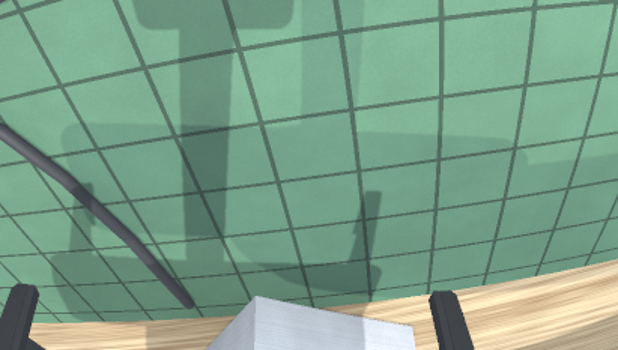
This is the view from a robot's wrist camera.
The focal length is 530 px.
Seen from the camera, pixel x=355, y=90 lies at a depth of 0.169 meters.
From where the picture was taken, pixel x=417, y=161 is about 0.196 meters away.
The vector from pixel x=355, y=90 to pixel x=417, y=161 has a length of 0.043 meters.
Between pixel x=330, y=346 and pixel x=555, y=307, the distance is 0.150 meters.
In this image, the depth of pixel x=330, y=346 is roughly 0.266 meters.
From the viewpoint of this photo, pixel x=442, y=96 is 0.173 meters away.
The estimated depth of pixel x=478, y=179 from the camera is 0.205 meters.
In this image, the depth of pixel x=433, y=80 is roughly 0.167 meters.
